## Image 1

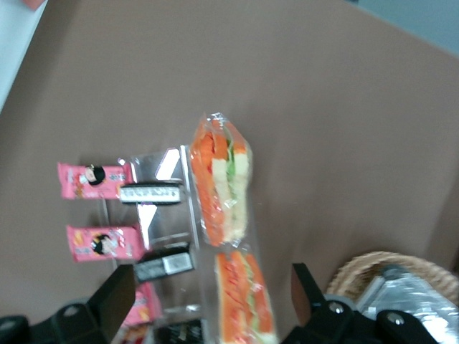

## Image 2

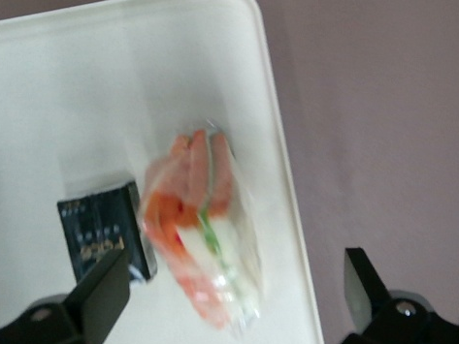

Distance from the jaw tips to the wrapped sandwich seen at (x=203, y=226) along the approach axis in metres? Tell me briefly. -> 0.037 m from the fingertips.
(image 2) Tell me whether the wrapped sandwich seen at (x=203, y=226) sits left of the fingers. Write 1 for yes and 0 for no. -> 1
